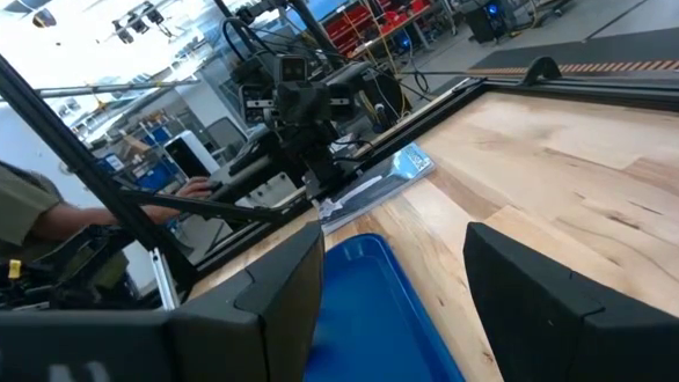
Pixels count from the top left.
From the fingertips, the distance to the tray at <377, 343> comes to 0.277 m.
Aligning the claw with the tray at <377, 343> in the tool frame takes 0.003 m right and 0.212 m down.
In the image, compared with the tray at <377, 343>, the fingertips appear higher.
